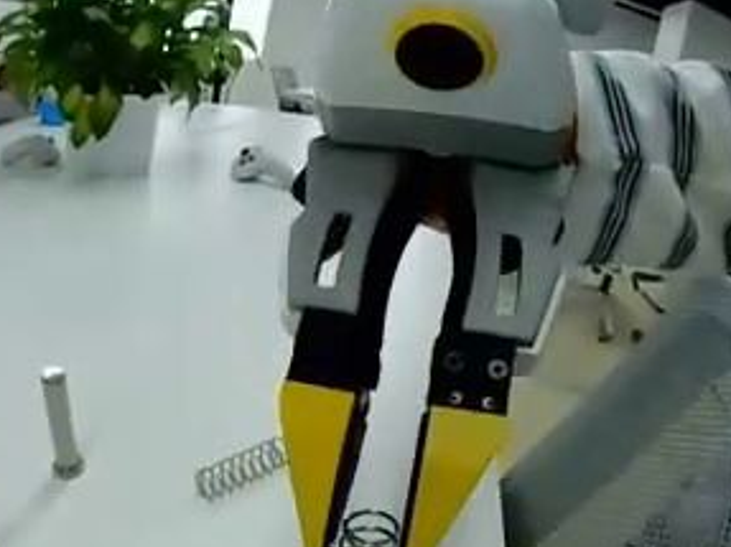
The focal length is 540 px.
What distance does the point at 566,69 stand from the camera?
0.14m

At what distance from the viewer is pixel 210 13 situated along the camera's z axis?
0.68 m

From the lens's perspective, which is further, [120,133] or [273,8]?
[273,8]

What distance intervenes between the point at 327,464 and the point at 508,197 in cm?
9.7

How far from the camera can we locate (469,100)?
0.482 feet

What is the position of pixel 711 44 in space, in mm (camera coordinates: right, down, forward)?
(2868, -2159, 3630)

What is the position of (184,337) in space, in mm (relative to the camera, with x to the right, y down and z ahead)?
(-128, 42, 367)

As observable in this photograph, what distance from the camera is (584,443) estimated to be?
26.3cm

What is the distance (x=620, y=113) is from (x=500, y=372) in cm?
14.7

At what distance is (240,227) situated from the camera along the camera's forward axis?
60.5 cm

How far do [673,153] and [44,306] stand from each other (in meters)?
0.43

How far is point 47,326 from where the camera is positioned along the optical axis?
347 mm

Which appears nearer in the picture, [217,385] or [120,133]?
[217,385]

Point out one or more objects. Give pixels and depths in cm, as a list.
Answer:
- loose spring (240, 466): 25.1 cm

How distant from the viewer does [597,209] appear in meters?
0.23

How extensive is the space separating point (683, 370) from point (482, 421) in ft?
0.53

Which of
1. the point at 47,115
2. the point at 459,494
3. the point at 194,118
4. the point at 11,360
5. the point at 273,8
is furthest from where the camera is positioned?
the point at 273,8

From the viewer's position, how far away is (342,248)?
16.1 cm
